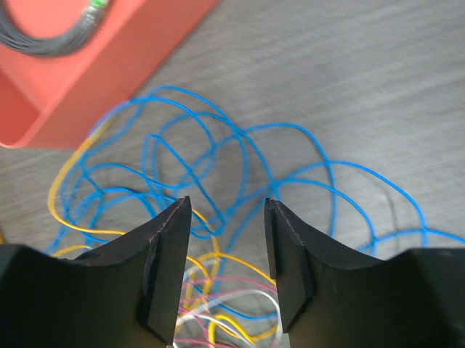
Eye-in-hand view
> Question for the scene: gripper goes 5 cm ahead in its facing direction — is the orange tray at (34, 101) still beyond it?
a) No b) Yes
b) Yes
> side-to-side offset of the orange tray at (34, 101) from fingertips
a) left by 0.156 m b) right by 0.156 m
a) left by 0.156 m
